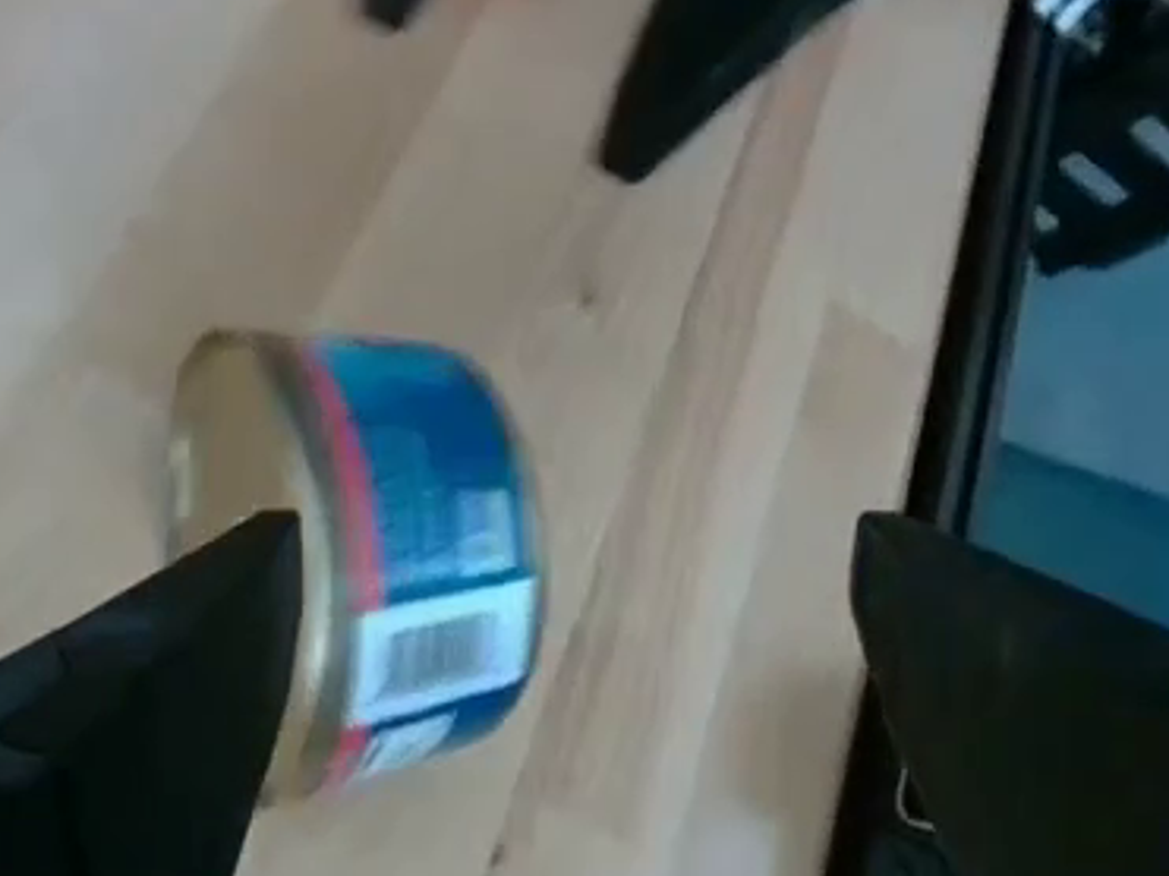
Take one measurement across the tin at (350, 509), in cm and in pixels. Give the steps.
Physical span ≈ 7.3 cm
Endpoints: (293, 337), (432, 756)
Apparent span = √((432 − 293)² + (756 − 337)²) = 441 px
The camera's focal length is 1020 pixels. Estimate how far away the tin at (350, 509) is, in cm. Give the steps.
Depth = focal length × physical span / apparent span = 1020 × 7.3 / 441 = 16.9 cm
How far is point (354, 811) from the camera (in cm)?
22.1
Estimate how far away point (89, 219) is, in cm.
23.3
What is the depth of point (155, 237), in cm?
23.9
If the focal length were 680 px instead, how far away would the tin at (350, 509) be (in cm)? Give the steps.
Depth = focal length × physical span / apparent span = 680 × 7.3 / 441 = 11.3 cm
